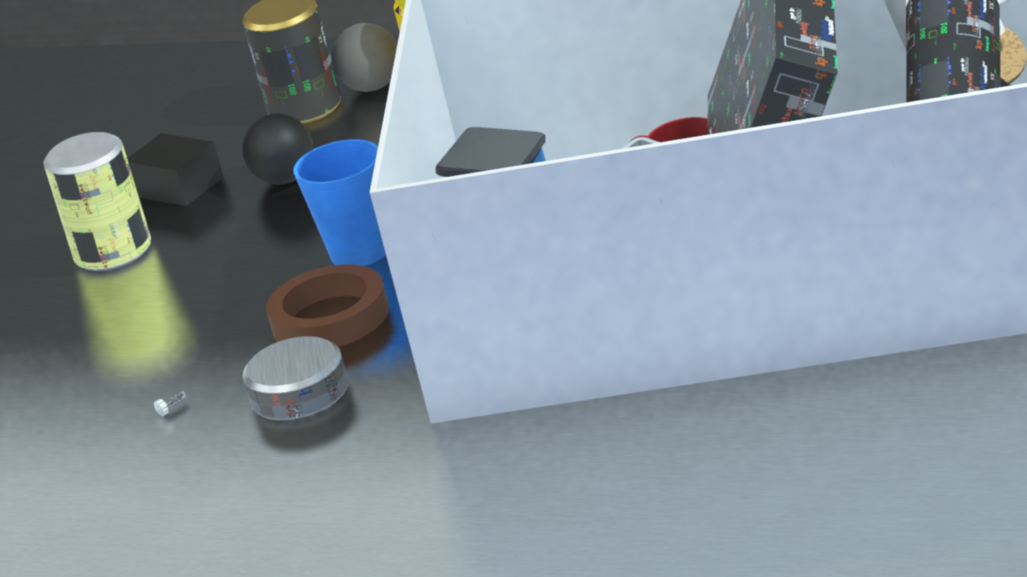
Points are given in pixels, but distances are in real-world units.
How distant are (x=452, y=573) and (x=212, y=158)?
30.60 inches

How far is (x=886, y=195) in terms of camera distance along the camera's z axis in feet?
9.265

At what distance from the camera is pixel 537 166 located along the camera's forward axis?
282.8 cm

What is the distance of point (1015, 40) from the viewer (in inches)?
123.01

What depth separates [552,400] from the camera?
2.937 m

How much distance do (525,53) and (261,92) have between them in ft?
1.246

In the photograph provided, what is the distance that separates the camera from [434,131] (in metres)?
3.164

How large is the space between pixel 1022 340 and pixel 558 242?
37.9 centimetres

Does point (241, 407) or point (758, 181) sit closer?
point (758, 181)

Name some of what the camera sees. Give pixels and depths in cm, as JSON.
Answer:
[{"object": "can", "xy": [295, 378], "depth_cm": 299.5}, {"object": "cup", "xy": [343, 199], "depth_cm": 317.1}]

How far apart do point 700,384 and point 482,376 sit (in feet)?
0.581

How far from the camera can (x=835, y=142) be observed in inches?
110.35

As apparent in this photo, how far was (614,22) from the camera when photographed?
320.0cm

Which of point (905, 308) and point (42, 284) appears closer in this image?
point (905, 308)

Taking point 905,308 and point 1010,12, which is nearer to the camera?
point 905,308

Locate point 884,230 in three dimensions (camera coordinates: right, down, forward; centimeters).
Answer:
(29.3, -4.6, 284.0)

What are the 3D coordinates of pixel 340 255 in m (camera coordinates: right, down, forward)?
(-0.154, -0.030, 3.211)

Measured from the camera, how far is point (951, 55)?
2884 millimetres
